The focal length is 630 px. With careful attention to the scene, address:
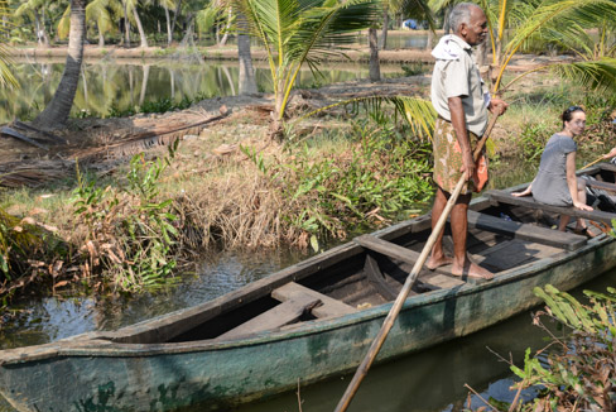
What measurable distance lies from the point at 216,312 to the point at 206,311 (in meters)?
0.10

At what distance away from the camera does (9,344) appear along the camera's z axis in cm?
488

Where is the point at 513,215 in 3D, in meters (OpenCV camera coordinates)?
(2.21, 0.10, 6.63)

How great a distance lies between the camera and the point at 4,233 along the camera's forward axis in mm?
5101

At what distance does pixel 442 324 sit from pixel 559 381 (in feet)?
5.21

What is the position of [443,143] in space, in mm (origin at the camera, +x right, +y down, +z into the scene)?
(985, -455, 4477)

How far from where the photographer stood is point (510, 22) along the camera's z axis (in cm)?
954

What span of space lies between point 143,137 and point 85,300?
4.43m

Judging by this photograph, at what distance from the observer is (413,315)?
14.1ft

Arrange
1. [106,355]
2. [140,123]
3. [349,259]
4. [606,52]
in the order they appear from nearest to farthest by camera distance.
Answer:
1. [106,355]
2. [349,259]
3. [140,123]
4. [606,52]

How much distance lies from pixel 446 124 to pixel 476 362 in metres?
1.80

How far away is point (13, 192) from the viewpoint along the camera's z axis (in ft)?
23.2

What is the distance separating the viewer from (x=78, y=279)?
5719 millimetres

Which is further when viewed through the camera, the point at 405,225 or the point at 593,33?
the point at 593,33

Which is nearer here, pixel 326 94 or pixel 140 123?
pixel 140 123

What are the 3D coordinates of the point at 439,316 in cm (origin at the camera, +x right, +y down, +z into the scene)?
(95, 79, 446)

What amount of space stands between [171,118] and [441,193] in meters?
7.73

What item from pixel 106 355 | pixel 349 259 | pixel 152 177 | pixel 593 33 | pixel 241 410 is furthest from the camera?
pixel 593 33

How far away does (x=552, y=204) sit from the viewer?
5768 millimetres

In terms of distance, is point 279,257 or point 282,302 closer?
point 282,302

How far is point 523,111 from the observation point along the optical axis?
37.9 ft

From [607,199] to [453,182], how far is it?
9.36ft

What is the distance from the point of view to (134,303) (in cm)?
558
